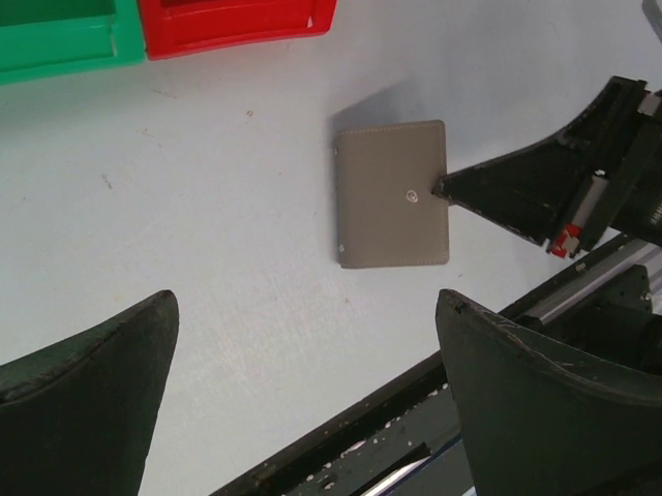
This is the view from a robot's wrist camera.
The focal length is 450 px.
Distance between the surface at 405,296 and the surface at 603,92 please
=> About 206 mm
Let me check the distance from the surface at 471,133 to the surface at 182,291.
=> About 279 mm
Which is further off, the surface at 259,336 or the surface at 506,351?
=> The surface at 259,336
